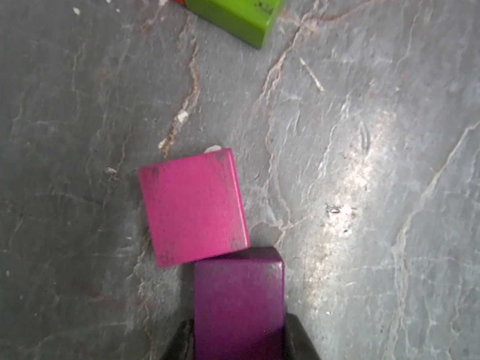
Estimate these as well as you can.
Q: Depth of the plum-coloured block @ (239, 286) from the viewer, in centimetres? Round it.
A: 8 cm.
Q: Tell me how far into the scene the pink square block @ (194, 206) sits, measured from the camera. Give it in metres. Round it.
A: 0.08 m.
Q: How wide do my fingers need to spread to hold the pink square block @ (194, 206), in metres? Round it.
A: 0.03 m.
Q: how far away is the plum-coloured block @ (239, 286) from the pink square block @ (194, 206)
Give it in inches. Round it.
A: 1 in.
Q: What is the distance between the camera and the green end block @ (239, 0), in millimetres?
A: 81 mm.
